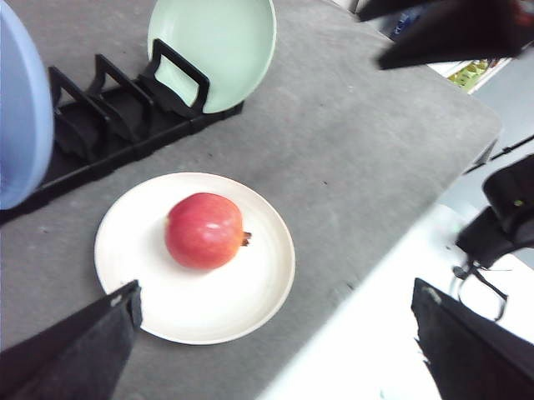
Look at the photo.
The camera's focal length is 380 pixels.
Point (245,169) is 0.0 cm above the table.
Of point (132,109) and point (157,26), point (132,109) is lower.
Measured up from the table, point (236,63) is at 8.2 cm.
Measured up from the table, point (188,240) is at 6.0 cm.
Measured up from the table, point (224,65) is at 7.0 cm.
